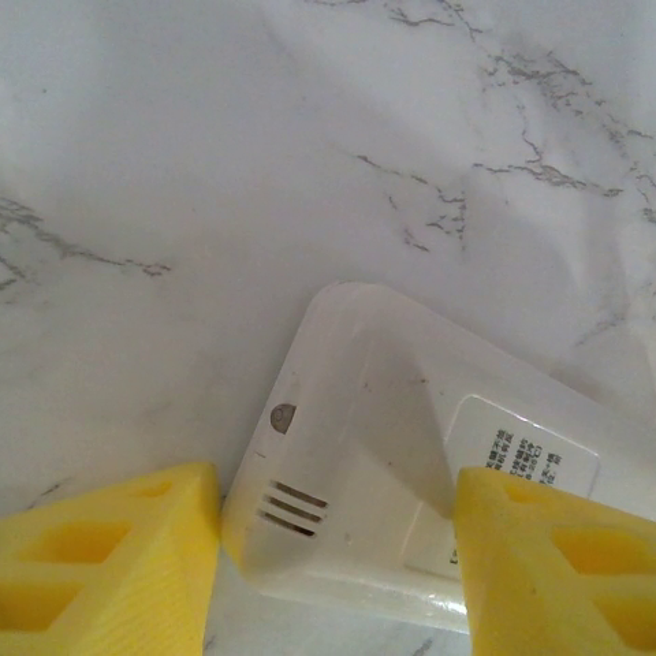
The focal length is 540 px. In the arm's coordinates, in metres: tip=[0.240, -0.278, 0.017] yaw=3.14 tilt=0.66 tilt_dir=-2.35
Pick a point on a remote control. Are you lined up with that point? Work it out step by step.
Remote control: at (377, 438)
Going straight down, the gripper lands at: (339, 492)
Gap right in the picture ≈ 0.002 m
Gap up in the picture ≈ 0.011 m
Picture right, in the arm's axes = (cos(yaw), sin(yaw)) = (cos(3.14), sin(3.14)) = (-1.000, 0.002)
Picture up, in the arm's axes = (-sin(yaw), cos(yaw)) = (-0.002, -1.000)
Move = gap right × picture right + gap up × picture up = 0.002 × (-1.000, 0.002) + 0.011 × (-0.002, -1.000) = (-0.002, -0.011) m
Target = tip + move = (0.240, -0.278) + (-0.002, -0.011) = (0.238, -0.289) m
Length of the move = √((-0.002)² + (-0.011)²) = 0.011 m
Lined up (within 0.02 m)? 0.011 < 0.02, so yes
